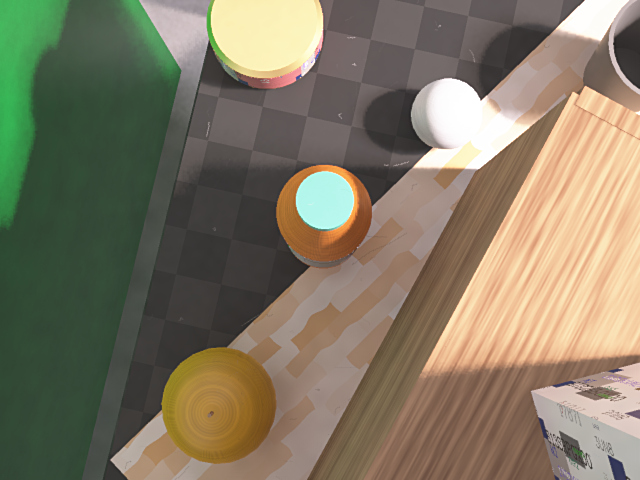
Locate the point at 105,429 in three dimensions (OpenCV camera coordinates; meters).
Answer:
(-0.372, 0.328, 1.240)

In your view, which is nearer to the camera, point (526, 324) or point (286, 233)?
point (526, 324)

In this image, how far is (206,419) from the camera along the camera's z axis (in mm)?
457

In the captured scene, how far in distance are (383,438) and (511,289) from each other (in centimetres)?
8.9

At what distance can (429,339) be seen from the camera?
0.348m

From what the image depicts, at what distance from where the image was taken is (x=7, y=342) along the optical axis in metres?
0.806

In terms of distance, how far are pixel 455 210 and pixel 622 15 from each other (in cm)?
17.2

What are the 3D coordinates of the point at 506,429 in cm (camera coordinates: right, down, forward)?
(8.4, 8.5, 32.0)

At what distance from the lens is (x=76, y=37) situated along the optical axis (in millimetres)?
809

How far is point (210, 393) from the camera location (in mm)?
460

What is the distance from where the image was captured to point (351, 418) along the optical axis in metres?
0.468

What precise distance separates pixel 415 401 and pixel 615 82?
28.6cm

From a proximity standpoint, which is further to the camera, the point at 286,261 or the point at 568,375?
the point at 286,261

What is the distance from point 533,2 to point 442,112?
138 mm

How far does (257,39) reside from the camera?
1.693 ft

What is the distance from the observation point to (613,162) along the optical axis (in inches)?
13.01

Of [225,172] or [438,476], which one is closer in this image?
[438,476]
